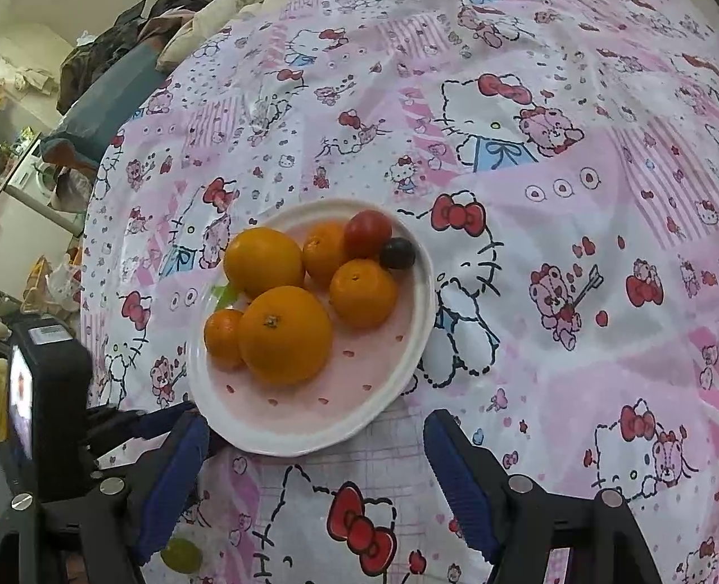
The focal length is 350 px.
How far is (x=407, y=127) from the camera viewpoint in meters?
0.29

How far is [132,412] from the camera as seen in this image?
203 millimetres

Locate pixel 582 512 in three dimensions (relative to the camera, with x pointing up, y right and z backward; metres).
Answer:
(-0.052, 0.059, -0.061)

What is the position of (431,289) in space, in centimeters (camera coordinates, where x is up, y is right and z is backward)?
(0.2, 4.2, -20.0)

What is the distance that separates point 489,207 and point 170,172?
0.42 metres

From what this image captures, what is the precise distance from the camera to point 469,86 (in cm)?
28.4

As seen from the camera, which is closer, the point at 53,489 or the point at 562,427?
the point at 53,489

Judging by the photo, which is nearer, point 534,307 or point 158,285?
point 534,307

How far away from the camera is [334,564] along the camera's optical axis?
0.16 meters

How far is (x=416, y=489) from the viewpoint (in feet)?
0.55

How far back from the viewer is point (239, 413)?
0.729ft

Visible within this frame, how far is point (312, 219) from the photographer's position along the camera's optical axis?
0.911 ft

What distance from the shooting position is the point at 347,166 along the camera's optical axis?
0.988ft

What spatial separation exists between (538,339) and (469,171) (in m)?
0.13

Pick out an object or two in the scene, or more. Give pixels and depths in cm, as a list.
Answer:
- pink Hello Kitty cloth (582, 232): 18.6 cm
- plate (329, 423): 19.6 cm
- green grape (182, 553): 17.2 cm

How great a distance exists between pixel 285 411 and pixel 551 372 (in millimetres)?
173

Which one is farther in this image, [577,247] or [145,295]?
[145,295]

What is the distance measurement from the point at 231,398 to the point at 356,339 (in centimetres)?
10.2
